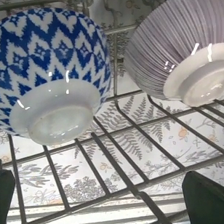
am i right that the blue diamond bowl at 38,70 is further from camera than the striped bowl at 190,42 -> No
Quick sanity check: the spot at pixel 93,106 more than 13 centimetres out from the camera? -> Yes
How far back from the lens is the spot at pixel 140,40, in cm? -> Roughly 22.9 centimetres.
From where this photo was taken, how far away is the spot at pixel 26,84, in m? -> The spot at pixel 26,84 sits about 0.181 metres away.
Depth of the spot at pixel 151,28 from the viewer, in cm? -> Estimated at 22.0 centimetres.
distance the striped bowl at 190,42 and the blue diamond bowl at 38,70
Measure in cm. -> 11.4 centimetres
